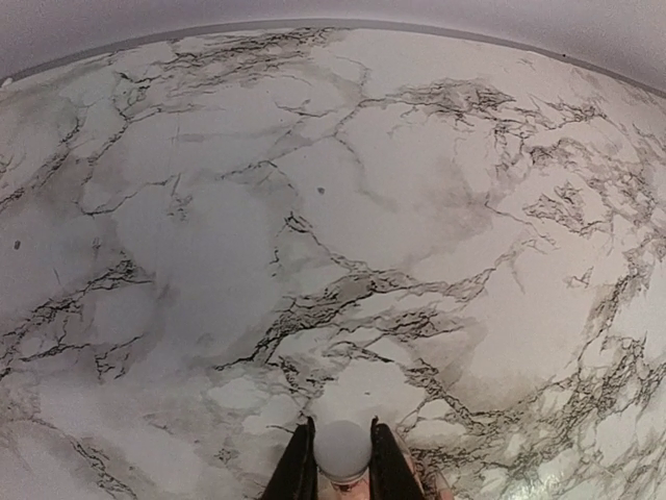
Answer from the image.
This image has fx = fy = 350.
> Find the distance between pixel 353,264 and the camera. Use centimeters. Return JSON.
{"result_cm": 17.6}
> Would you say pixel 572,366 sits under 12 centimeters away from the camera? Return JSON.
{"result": false}
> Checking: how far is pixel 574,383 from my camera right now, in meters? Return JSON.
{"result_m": 0.185}
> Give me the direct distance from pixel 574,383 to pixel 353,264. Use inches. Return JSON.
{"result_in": 6.6}
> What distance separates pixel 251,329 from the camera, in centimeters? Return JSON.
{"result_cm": 15.8}
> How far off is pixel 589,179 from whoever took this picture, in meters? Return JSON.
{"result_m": 0.234}
